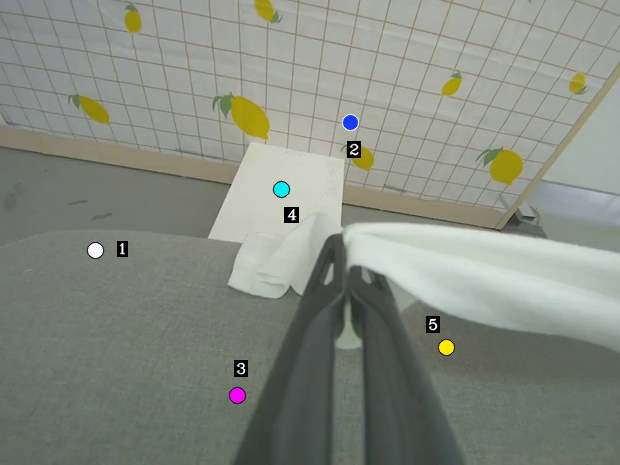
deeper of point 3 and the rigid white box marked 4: rigid white box marked 4
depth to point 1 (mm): 268
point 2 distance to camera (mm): 673
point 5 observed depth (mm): 228
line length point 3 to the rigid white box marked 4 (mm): 490
